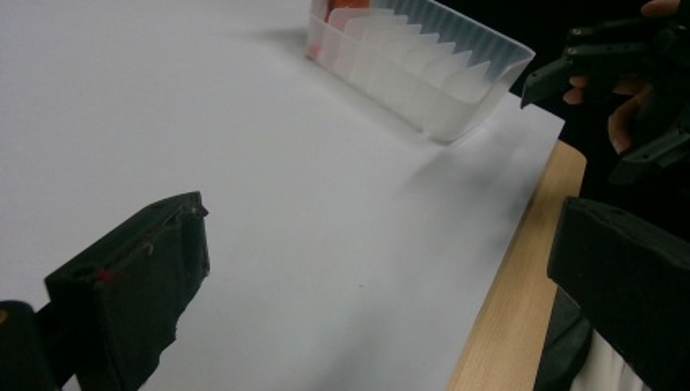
[request] From the camera's viewpoint, is the surface at (474, 153) closer in than the surface at (134, 103)? Write 1 for yes and 0 for no.
[reply] 0
[request] Which sits further from the lens, the surface at (489, 240) or the surface at (163, 38)? Use a full sentence.
[reply] Of the surface at (163, 38) and the surface at (489, 240), the camera is farther from the surface at (163, 38).
[request] What distance is the container seen at (423, 57) from the camera at in centimetres? Use a full sentence.
[reply] The estimated depth of the container seen at (423, 57) from the camera is 33.1 cm.
[request] What's the z-distance of the surface at (316, 289) from the camera in centimetres? Use a full sentence.
[reply] The distance from the camera to the surface at (316, 289) is 19.7 cm.
[request] How long would a straight line from the surface at (474, 153) to the container seen at (423, 57) be in centimetres? Use a full sentence.
[reply] The distance of the surface at (474, 153) from the container seen at (423, 57) is about 11.2 cm.
[request] The surface at (319, 142): less than 40 cm from camera? Write 1 for yes and 0 for no.
[reply] 1
[request] 10 cm: is the surface at (205, 87) farther than that from the camera? Write 1 for yes and 0 for no.
[reply] 1
